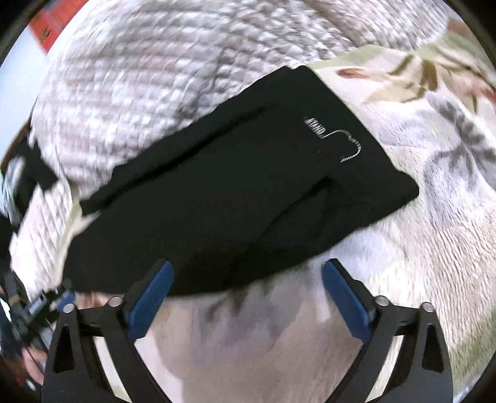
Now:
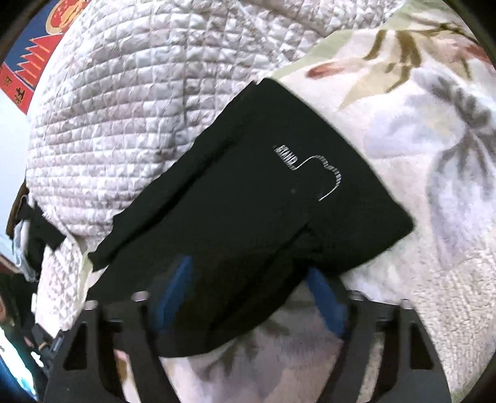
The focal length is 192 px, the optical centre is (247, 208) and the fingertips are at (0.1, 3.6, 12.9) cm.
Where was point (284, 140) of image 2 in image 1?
[314, 115]
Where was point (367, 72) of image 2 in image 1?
[389, 84]
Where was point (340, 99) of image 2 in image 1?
[363, 98]
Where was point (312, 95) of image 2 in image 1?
[340, 88]
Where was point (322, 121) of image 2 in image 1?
[347, 109]
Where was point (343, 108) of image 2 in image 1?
[365, 105]
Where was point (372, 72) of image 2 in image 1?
[393, 85]
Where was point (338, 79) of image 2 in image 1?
[363, 83]
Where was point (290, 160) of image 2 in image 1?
[318, 130]
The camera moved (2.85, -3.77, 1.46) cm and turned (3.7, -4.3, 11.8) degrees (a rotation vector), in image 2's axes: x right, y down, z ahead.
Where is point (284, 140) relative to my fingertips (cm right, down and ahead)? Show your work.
Same point in image 1: (314, 115)
Lens distortion: too large to triangulate
Depth ≈ 15.5 cm
Right of the camera ≈ 3.2 cm
Down from the camera ≈ -5.8 cm
Offset = (right, down, depth) - fingertips = (3.2, -5.8, 15.5) - (0.1, 3.6, 12.9) = (3.1, -9.4, 2.6) cm
Between the fingers? no
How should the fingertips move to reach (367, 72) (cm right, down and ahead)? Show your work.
Same point in image 1: (389, 84)
Lens distortion: too large to triangulate
Depth ≈ 14.1 cm
Right of the camera ≈ 13.6 cm
Down from the camera ≈ -15.2 cm
Offset = (right, down, depth) - fingertips = (13.6, -15.2, 14.1) - (0.1, 3.6, 12.9) = (13.5, -18.8, 1.2) cm
Between the fingers? no
